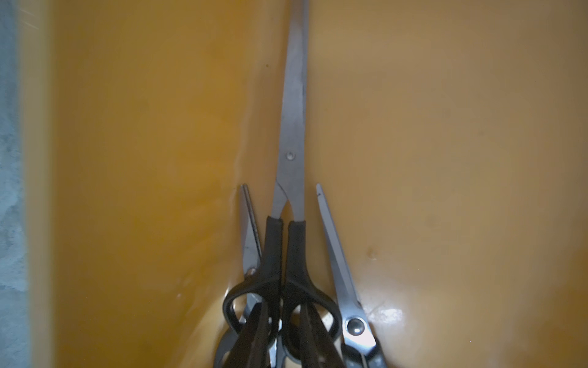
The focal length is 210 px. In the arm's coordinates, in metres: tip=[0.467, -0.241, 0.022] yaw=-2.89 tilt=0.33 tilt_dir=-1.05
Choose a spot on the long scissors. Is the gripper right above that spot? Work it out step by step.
Long scissors: at (291, 153)
Spot straight below the gripper: (287, 308)
Gap right in the picture ≈ 0.001 m
Gap up in the picture ≈ 0.066 m
Picture right, in the arm's axes = (cos(yaw), sin(yaw)) = (cos(-2.89), sin(-2.89)) = (-0.969, -0.249)
Picture up, in the arm's axes = (-sin(yaw), cos(yaw)) = (0.249, -0.969)
Move = gap right × picture right + gap up × picture up = 0.001 × (-0.969, -0.249) + 0.066 × (0.249, -0.969) = (0.015, -0.064) m
Target = tip + move = (0.467, -0.241) + (0.015, -0.064) = (0.482, -0.305) m
Distance to move = √(0.015² + (-0.064)²) = 0.066 m
Lined up (within 0.02 m)? 0.066 ≥ 0.02, so no
